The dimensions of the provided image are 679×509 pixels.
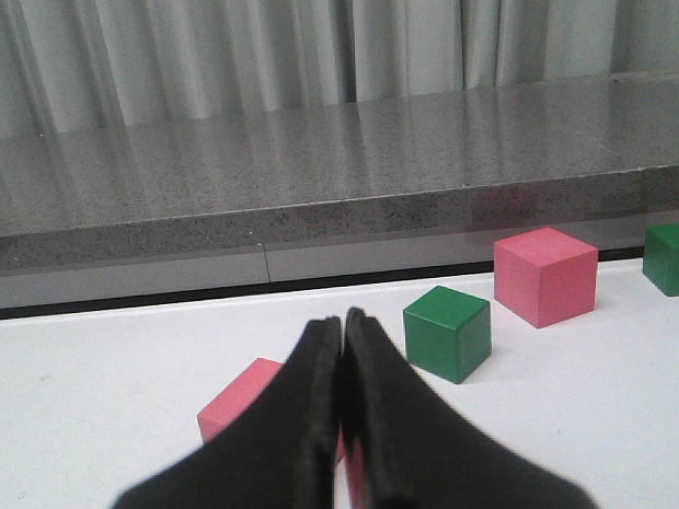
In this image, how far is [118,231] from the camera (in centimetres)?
54.4

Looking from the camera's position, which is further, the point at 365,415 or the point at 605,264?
the point at 605,264

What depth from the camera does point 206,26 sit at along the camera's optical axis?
107.9 cm

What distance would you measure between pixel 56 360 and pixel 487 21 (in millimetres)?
963

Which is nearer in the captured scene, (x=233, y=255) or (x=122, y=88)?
(x=233, y=255)

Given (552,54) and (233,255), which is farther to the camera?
(552,54)

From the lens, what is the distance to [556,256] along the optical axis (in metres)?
0.45

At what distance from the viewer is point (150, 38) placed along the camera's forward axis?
1.10 metres

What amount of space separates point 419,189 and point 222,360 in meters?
0.25

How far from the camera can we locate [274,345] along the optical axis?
19.17 inches

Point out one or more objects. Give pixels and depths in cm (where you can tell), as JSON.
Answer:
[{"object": "green cube", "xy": [448, 332], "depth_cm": 39.4}, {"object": "pink cube", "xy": [237, 403]}]

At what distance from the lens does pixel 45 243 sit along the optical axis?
1.804 ft

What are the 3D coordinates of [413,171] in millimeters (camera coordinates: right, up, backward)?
(82, 93, -593)

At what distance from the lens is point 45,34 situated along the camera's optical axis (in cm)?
106.0

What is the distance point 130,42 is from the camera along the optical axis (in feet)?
3.55

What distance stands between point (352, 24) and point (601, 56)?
515mm

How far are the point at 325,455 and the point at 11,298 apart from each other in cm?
62.2

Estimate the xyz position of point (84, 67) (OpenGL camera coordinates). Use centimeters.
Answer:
(-53.4, 39.3, -112.1)
